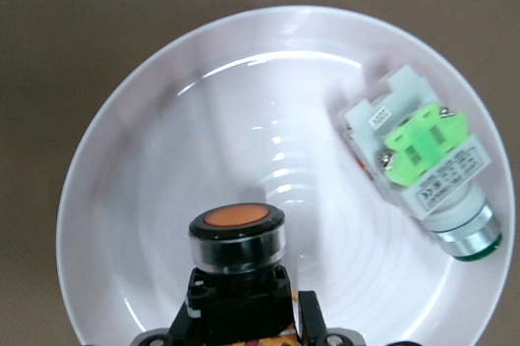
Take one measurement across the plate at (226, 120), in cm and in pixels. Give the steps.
Real span ≈ 17.5 cm
Edge pixels: (66, 177), (512, 190)
Apparent span = sqrt((512 - 66)^2 + (190 - 177)^2) = 446 px
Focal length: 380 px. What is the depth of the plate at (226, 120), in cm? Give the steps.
Depth = focal length * real span / apparent span = 380 * 17.5 / 446 = 14.9 cm
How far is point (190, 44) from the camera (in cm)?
13.3
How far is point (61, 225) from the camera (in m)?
0.135
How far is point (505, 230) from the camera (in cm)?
16.2
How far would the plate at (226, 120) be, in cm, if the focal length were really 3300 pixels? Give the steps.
Depth = focal length * real span / apparent span = 3300 * 17.5 / 446 = 129.5 cm
